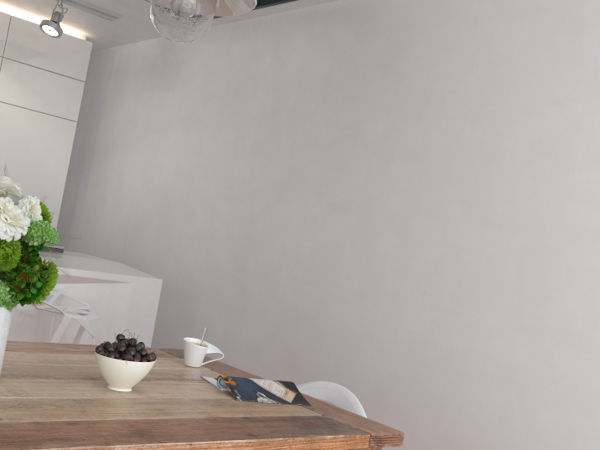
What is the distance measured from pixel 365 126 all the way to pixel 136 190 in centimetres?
215

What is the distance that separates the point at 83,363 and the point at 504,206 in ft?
5.95

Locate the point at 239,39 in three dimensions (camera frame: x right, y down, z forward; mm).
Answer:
(-380, -1158, 4587)

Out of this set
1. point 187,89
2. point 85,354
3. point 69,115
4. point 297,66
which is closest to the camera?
point 85,354

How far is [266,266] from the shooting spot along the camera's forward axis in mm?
4068

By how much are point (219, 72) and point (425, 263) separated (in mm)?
2095

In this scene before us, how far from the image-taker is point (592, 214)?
109 inches

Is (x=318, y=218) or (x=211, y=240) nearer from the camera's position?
(x=318, y=218)

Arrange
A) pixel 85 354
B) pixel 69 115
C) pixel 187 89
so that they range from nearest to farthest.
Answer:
pixel 85 354 < pixel 187 89 < pixel 69 115

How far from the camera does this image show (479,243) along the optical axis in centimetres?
311

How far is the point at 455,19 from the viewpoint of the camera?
3371 mm

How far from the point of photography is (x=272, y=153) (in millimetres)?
4177

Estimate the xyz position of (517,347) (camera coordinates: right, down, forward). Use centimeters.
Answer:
(84, 47, 292)

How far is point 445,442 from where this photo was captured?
309cm

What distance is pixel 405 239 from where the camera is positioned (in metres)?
3.40

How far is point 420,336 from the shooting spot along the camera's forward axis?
3.26 meters

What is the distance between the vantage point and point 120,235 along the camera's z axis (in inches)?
208

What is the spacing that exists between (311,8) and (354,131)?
0.87m

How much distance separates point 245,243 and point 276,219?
0.28 metres

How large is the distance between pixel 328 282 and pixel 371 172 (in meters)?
0.59

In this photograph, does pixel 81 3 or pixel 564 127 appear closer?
pixel 564 127

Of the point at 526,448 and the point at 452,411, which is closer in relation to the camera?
the point at 526,448

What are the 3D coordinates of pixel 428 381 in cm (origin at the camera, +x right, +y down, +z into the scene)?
(54, 66, 319)
